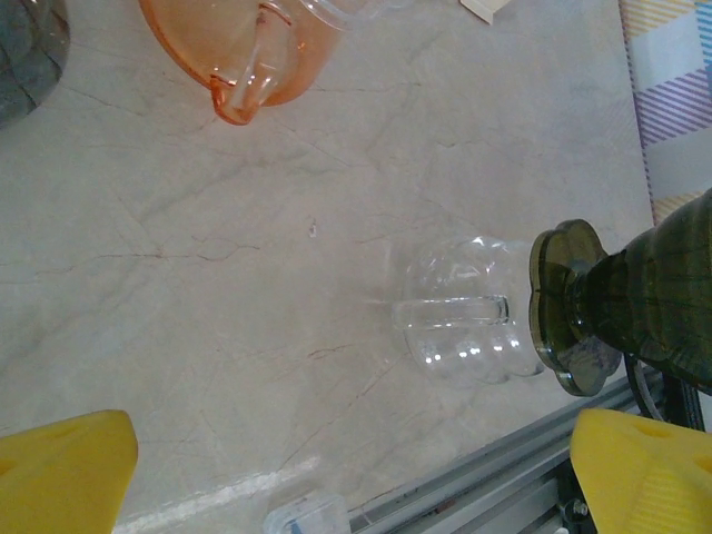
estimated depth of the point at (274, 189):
9.6in
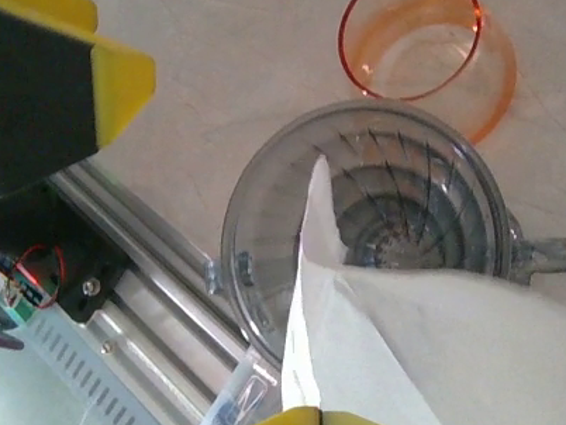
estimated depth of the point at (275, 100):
16.2in
